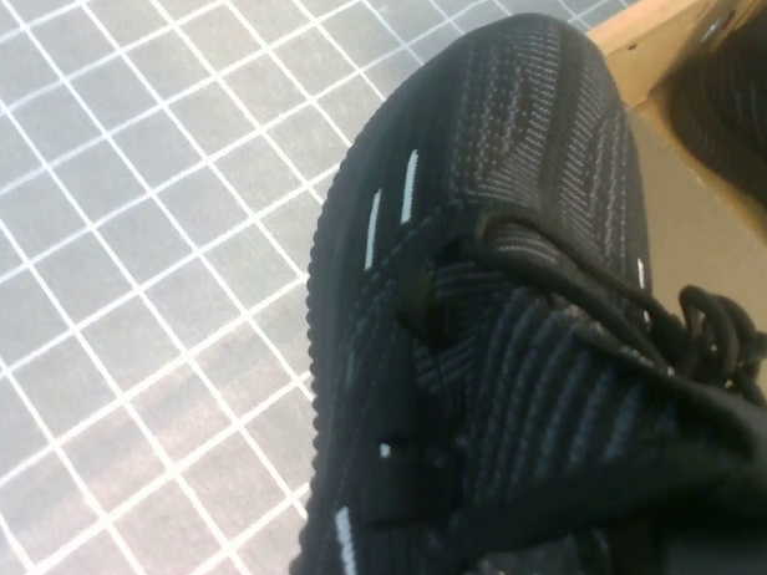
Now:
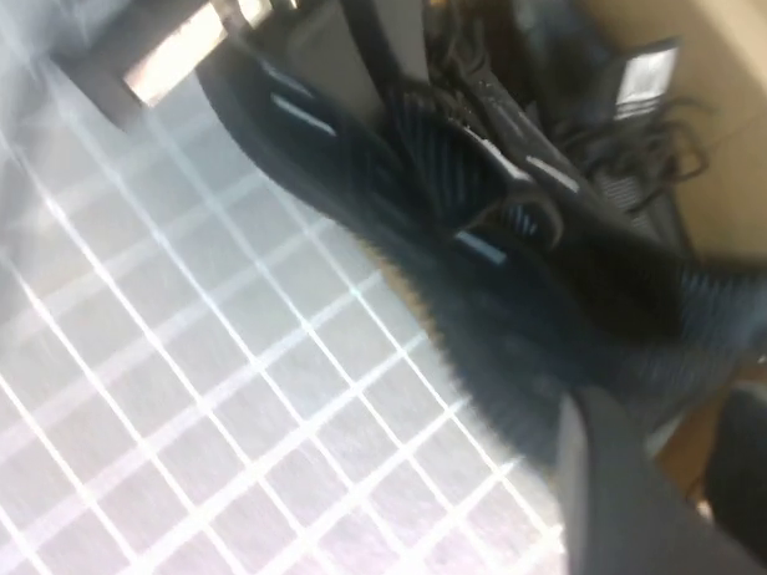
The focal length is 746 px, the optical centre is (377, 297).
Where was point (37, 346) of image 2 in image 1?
[291, 412]
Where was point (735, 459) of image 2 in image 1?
on the gripper
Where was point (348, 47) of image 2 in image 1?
moved
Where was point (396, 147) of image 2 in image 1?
moved
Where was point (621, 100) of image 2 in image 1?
out of view
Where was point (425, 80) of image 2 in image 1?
moved
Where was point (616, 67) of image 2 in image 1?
out of view
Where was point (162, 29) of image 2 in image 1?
moved
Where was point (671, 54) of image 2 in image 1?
out of view
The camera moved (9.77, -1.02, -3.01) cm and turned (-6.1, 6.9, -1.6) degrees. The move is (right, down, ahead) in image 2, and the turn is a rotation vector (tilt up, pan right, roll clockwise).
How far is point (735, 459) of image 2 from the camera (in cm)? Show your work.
Match in image 1: it moves with the camera, so can't triangulate
Depth ≈ 11.0 cm
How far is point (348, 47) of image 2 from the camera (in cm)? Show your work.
Match in image 1: it moved, so can't triangulate
Depth ≈ 21.9 cm
